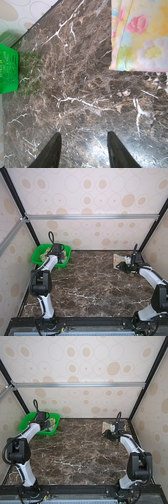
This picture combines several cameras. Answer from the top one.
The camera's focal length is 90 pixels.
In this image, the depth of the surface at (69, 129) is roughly 0.290 m.
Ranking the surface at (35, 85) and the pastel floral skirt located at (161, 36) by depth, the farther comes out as the surface at (35, 85).
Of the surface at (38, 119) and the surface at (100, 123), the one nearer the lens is the surface at (100, 123).
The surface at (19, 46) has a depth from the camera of 0.500 m.
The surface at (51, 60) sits 0.344 m from the camera.
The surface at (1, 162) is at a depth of 0.646 m.
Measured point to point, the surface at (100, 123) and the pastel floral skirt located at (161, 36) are 0.201 m apart.
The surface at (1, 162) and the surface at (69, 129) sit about 0.732 m from each other.
